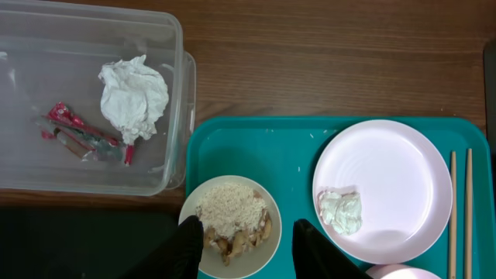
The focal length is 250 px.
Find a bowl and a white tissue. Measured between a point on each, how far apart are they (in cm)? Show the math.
Bowl: at (245, 266), depth ≈ 30.0 cm
White tissue: at (135, 98), depth ≈ 30.7 cm
Offset across the image ≈ 24.3 cm
Depth offset = 30.7 - 30.0 = 0.7 cm
Straight-line distance = sqrt(offset across the image^2 + depth offset^2) = sqrt(24.3^2 + 0.7^2) = 24.3 cm
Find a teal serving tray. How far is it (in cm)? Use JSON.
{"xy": [266, 149], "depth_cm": 34.6}
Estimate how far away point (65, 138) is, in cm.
27.9
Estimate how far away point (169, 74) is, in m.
0.346
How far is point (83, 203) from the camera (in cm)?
33.5
